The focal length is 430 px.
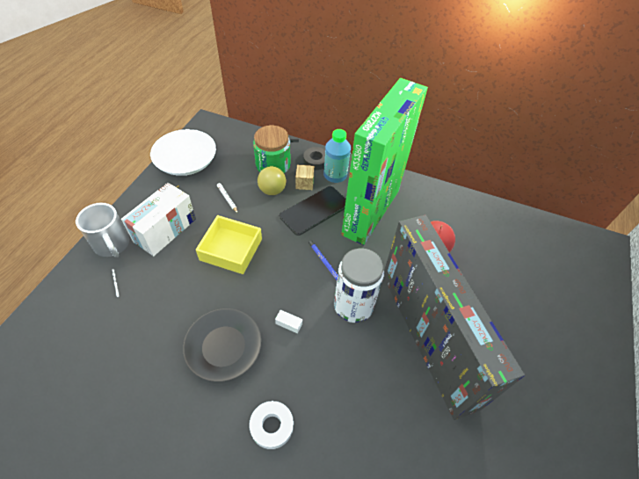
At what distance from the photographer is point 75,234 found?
2054 millimetres

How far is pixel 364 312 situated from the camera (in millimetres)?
797

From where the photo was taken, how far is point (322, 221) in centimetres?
97.5

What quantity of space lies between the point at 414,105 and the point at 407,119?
0.096ft

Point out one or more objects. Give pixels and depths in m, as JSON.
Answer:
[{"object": "jar", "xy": [358, 285], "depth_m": 0.721}, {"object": "bowl", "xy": [183, 152], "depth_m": 1.096}]

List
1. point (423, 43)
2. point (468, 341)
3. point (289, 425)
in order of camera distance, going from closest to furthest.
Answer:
point (468, 341) < point (289, 425) < point (423, 43)

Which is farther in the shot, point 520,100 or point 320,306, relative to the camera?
point 520,100

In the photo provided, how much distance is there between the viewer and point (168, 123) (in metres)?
2.57

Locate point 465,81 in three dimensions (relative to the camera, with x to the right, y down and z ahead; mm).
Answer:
(344, -373, 1021)

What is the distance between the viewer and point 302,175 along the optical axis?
1012mm

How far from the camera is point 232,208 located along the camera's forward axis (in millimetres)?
989

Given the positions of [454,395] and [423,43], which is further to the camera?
[423,43]

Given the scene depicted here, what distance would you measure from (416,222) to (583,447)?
46.7 cm

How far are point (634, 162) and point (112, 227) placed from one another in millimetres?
1176

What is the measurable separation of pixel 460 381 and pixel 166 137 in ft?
2.89

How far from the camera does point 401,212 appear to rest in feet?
3.31

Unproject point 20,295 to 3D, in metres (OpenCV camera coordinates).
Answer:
(-1.308, 0.247, 1.844)

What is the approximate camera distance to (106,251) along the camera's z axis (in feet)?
2.91
